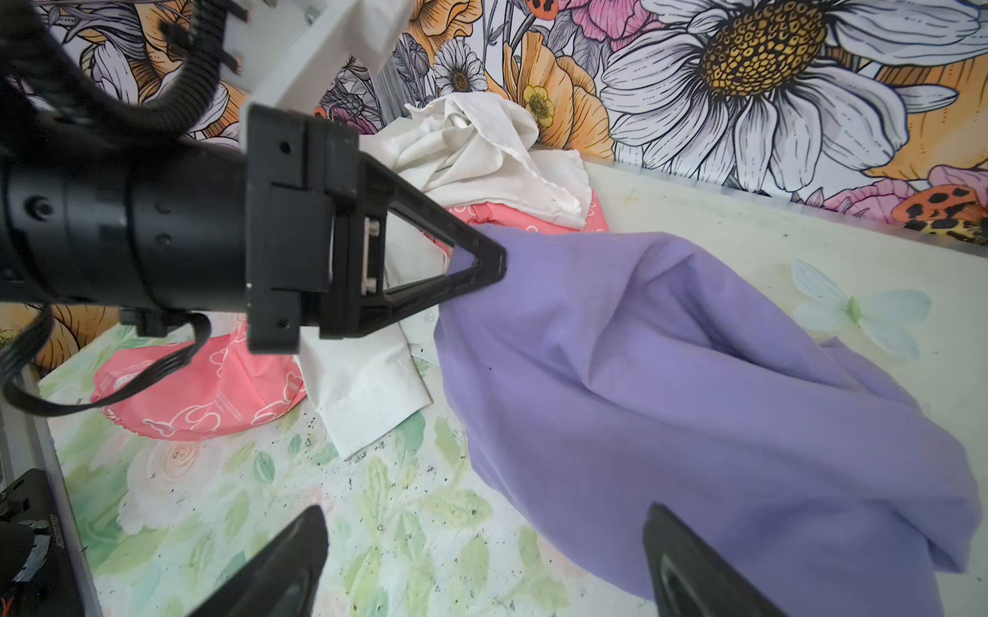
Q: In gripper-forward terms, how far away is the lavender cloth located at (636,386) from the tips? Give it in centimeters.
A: about 8.8 centimeters
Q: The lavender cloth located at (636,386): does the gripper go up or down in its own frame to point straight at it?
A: down
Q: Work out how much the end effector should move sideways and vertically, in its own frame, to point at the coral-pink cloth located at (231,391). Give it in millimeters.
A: 248 millimeters left / 121 millimeters down
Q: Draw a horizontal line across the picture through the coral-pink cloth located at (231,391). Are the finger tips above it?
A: no
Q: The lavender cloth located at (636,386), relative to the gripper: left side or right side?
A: right
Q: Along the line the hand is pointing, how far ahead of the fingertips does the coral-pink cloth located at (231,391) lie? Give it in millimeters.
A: about 222 millimeters
